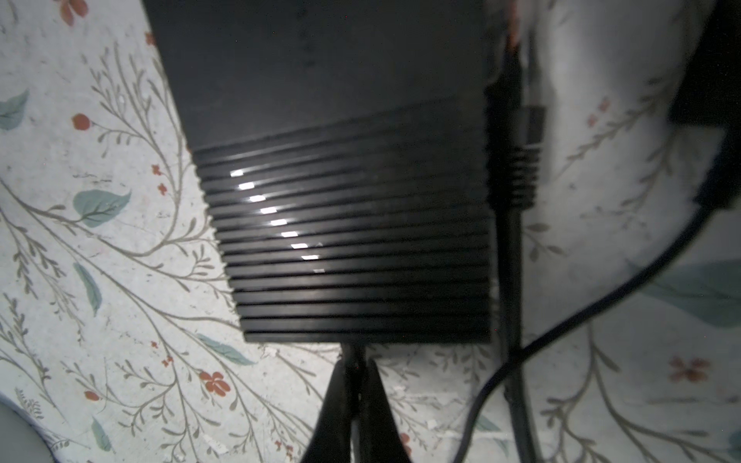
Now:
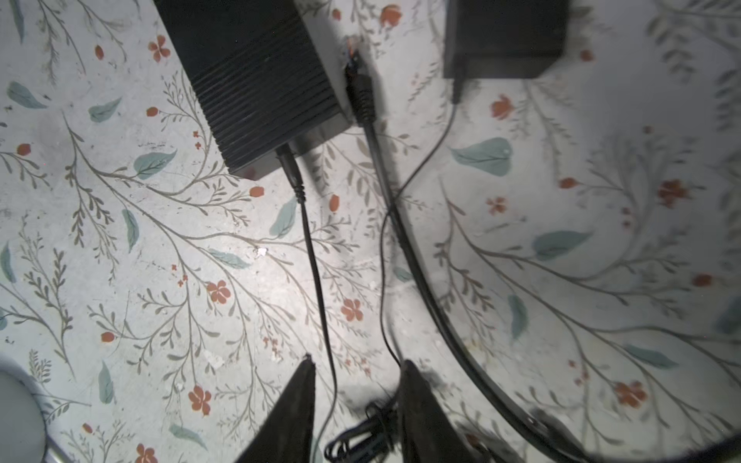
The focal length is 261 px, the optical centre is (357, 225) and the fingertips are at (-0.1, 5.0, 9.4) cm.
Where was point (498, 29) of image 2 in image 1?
out of view
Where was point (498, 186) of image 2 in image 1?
[704, 342]
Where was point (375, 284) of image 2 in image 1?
[436, 424]
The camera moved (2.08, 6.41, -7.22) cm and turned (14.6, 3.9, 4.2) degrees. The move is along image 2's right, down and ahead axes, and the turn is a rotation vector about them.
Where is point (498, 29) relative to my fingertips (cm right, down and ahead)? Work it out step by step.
Match in image 1: out of view, so can't triangulate
Depth ≈ 11.8 cm
Right of the camera ≈ 6.5 cm
Down from the camera ≈ -8.3 cm
Offset = (right, down, depth) − fingertips = (6.5, -8.3, 11.8) − (-0.1, 5.0, 9.4) = (6.6, -13.3, 2.4) cm
Between the fingers? no
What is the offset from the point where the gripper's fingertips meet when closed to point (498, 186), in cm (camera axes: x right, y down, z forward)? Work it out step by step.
Match in image 1: (704, 342)
Lens distortion: small
Without the rotation = (704, 342) rotated by (-14.6, -3.9, -4.2) degrees = (712, 389)
Disparity in x = 712 − 498 = 214 px
Pixels from centre = 712 − 357 = 355 px
Depth = (focal length × move right − pixels from centre × move ahead) / disparity = (261 × 2.08 − 355 × (-7.22)) / 214 = (542.88 − (-2563.1)) / 214 = 3105.98 / 214 = 14.5 cm
Right of the camera ≈ 7.9 cm
Down from the camera ≈ -2.0 cm
Offset = (right, down, depth) − fingertips = (7.9, -2.0, 14.5) − (-0.1, 5.0, 9.4) = (8.0, -7.0, 5.1) cm
Between the fingers? no
